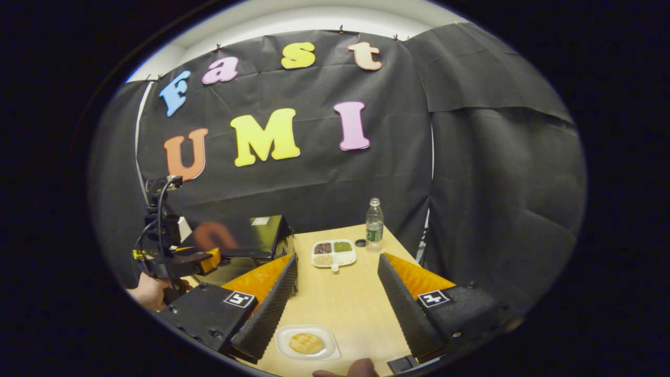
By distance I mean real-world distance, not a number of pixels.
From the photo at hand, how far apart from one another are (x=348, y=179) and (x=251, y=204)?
555 millimetres

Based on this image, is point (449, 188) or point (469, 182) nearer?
point (469, 182)

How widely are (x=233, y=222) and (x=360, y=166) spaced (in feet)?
2.25

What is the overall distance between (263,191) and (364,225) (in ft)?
1.80

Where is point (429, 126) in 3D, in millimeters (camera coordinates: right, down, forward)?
(584, -467, 860)

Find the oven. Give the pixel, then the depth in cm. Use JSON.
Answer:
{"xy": [251, 235], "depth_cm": 40.9}

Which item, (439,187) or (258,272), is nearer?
(258,272)

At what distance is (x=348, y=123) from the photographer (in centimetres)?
83.5

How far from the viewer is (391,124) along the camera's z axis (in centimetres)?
85.8

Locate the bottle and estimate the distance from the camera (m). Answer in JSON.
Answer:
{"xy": [373, 222], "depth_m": 0.541}

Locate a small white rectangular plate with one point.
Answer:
(282,338)

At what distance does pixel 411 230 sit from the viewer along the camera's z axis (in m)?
1.04

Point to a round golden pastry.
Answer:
[306,343]

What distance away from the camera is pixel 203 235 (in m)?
0.40

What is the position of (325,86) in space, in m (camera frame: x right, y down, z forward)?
(-0.060, -0.674, 0.771)

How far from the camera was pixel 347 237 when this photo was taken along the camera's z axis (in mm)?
665

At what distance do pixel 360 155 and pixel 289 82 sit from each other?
0.63 metres

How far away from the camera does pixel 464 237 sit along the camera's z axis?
2.267ft

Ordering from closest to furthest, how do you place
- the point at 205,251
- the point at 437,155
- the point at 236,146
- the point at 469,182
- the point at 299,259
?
the point at 205,251
the point at 299,259
the point at 469,182
the point at 236,146
the point at 437,155

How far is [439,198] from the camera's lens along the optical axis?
2.926ft

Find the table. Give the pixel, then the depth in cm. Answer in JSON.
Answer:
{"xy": [346, 292], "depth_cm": 39.7}

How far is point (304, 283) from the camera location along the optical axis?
0.44m
